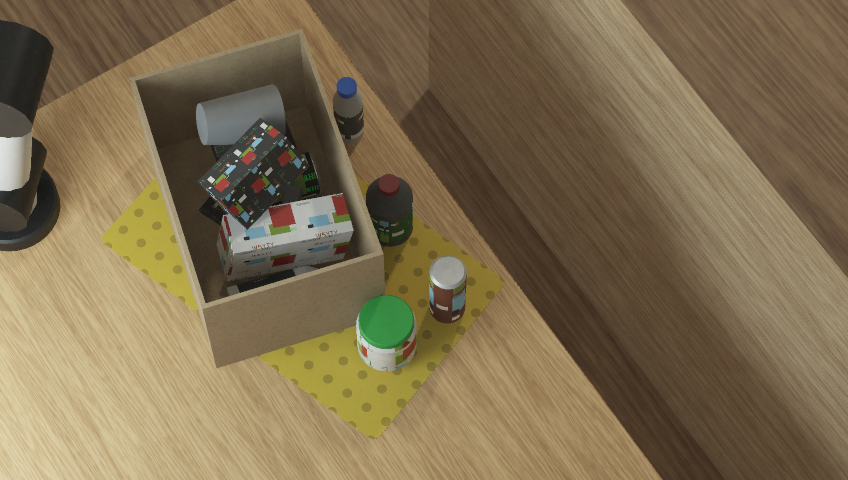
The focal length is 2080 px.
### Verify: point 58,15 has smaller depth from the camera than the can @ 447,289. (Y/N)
N.

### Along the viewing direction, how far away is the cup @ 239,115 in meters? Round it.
2.9

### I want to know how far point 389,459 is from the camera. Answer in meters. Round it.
3.0

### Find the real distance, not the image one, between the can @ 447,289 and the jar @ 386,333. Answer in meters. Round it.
0.1

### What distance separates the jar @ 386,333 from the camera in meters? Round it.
3.0

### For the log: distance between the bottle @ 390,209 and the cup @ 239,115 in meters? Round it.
0.3

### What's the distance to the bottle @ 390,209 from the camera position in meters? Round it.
3.0

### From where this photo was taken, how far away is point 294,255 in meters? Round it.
3.0

